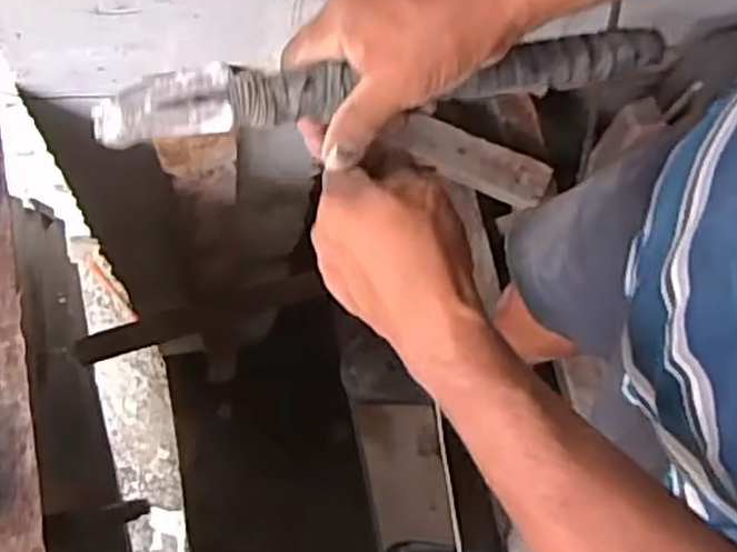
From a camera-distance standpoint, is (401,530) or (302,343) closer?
(401,530)

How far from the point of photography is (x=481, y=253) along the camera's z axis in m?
1.325

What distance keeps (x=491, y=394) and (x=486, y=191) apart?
1002mm

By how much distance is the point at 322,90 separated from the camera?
446 mm

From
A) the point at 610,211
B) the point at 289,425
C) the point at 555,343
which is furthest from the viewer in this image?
the point at 289,425

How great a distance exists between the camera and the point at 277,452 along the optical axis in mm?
2212

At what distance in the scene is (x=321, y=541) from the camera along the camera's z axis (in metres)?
2.161

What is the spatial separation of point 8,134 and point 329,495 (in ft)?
4.068

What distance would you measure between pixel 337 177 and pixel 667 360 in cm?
18.5

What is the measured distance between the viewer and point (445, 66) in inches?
16.72

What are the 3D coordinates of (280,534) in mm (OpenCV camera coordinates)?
(-235, 676, 2154)

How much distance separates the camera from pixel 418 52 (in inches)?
16.52

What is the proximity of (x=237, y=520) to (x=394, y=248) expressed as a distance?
6.148 ft

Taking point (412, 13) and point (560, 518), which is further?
point (412, 13)

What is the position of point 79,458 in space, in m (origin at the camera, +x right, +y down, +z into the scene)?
(-0.515, 0.327, 1.406)

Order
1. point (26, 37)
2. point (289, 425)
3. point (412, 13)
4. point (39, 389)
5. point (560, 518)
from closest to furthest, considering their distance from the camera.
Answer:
1. point (560, 518)
2. point (412, 13)
3. point (26, 37)
4. point (39, 389)
5. point (289, 425)

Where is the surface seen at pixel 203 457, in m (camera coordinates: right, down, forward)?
(-0.442, 0.485, 2.161)

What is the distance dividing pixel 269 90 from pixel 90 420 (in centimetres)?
117.2

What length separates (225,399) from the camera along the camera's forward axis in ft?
7.251

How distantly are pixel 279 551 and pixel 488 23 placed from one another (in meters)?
1.930

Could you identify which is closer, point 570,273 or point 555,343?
point 570,273

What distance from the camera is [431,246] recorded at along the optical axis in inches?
16.36

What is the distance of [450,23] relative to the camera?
1.368 feet
